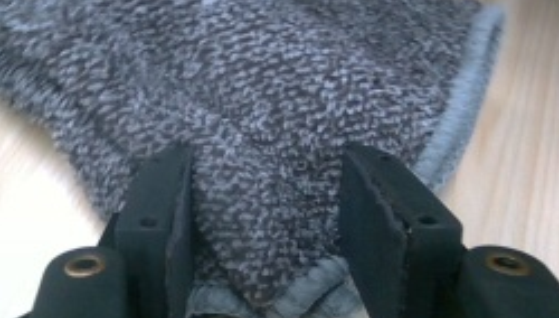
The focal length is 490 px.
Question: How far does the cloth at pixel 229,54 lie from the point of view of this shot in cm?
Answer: 10.1

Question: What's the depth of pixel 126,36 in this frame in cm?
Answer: 9.7

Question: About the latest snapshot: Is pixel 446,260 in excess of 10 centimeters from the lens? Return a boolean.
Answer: False

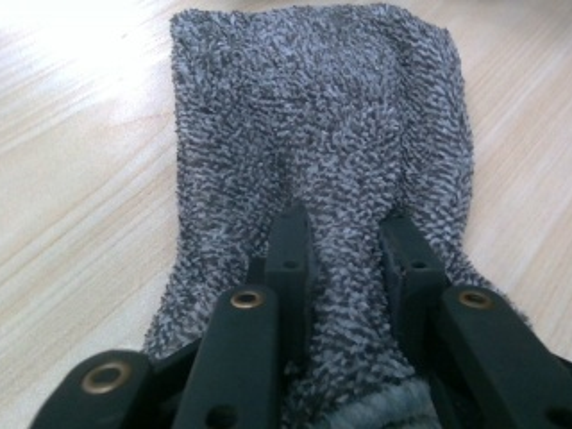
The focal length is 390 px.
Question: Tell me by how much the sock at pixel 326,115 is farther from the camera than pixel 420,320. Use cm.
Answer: 4.1

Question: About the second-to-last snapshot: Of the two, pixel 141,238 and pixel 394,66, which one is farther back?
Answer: pixel 394,66

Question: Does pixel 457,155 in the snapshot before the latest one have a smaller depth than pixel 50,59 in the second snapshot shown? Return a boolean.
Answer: True

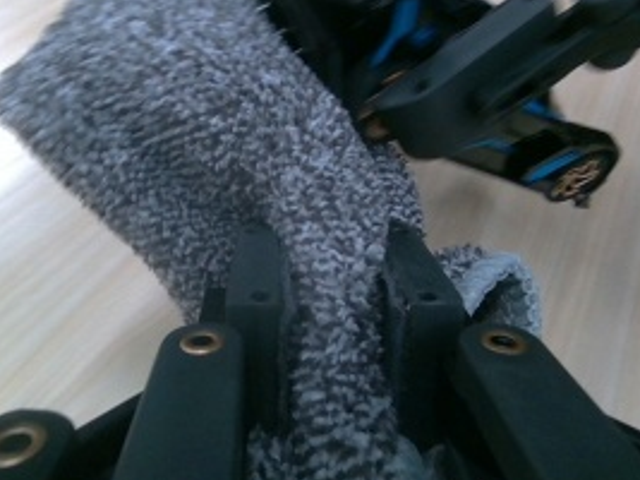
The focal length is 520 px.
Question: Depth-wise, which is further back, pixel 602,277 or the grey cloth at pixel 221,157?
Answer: pixel 602,277

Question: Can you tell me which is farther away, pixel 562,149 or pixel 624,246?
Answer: pixel 624,246

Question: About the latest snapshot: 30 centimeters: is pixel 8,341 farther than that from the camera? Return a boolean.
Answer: False

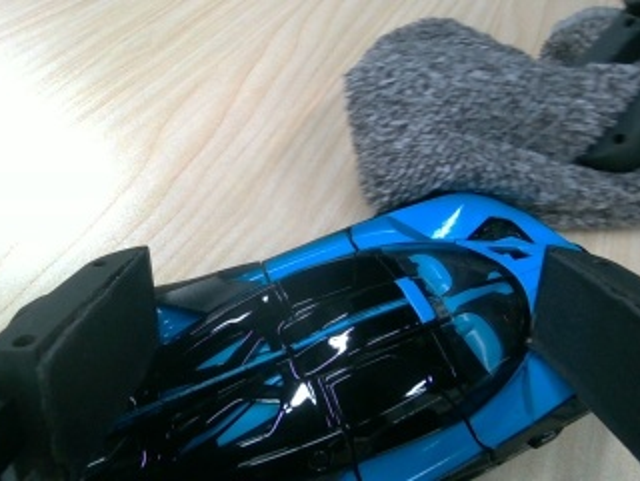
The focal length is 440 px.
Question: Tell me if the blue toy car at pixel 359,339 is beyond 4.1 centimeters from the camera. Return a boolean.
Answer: True

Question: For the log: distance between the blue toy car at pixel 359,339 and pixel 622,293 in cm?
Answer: 4.4

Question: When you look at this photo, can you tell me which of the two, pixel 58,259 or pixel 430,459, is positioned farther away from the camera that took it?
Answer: pixel 58,259

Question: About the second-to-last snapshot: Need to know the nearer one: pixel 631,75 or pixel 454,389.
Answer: pixel 454,389

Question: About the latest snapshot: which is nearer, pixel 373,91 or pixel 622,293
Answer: pixel 622,293

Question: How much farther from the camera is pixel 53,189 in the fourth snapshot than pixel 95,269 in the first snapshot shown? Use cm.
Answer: 9.6

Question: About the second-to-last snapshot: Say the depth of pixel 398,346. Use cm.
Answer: 7.6

